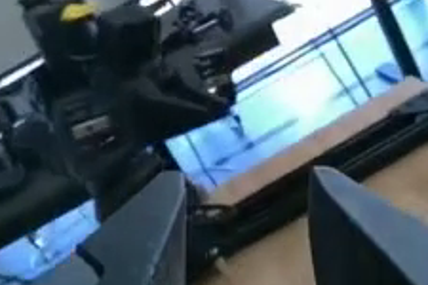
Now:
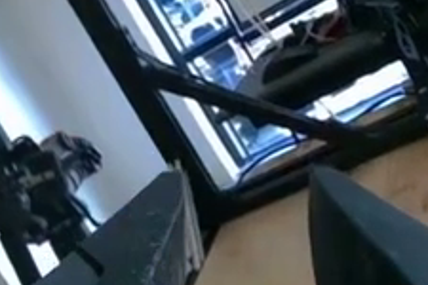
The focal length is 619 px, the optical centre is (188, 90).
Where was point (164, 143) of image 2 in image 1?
out of view
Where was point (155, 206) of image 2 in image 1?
on the gripper
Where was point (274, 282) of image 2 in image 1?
out of view
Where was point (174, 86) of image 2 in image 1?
out of view
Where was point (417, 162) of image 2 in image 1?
out of view
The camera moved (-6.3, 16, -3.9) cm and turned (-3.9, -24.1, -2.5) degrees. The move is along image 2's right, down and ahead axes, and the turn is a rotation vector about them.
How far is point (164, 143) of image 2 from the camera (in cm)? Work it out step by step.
In image 1: out of view, so can't triangulate
Estimated depth ≈ 82.8 cm
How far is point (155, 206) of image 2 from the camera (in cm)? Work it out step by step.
In image 1: it moves with the camera, so can't triangulate
Estimated depth ≈ 8.7 cm
